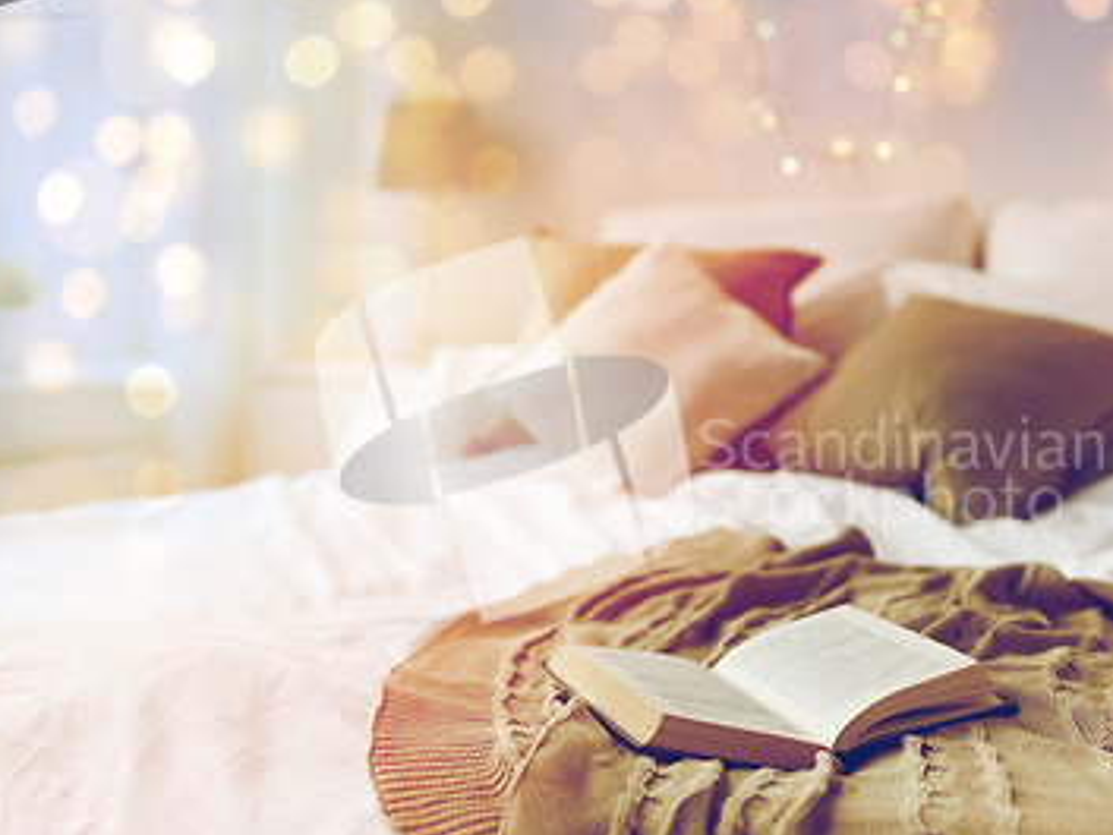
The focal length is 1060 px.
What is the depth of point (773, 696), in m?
0.790
